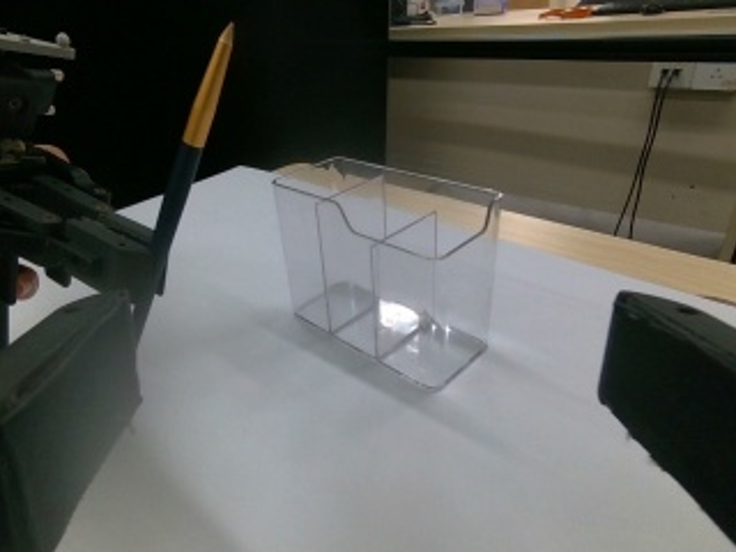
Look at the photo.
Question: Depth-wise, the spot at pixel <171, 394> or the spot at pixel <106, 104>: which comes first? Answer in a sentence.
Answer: Measured from the camera, the closer of the spot at pixel <171, 394> and the spot at pixel <106, 104> is the spot at pixel <171, 394>.

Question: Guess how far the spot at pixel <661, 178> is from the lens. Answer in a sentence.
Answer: The estimated depth of the spot at pixel <661, 178> from the camera is 1.348 m.

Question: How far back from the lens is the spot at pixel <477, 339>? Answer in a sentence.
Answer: The distance between the lens and the spot at pixel <477, 339> is 0.301 m.

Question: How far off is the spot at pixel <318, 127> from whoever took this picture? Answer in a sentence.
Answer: The z-distance from the camera to the spot at pixel <318, 127> is 1.367 m.

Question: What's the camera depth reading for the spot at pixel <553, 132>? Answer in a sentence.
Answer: The distance from the camera to the spot at pixel <553, 132> comes out to 1.465 m.

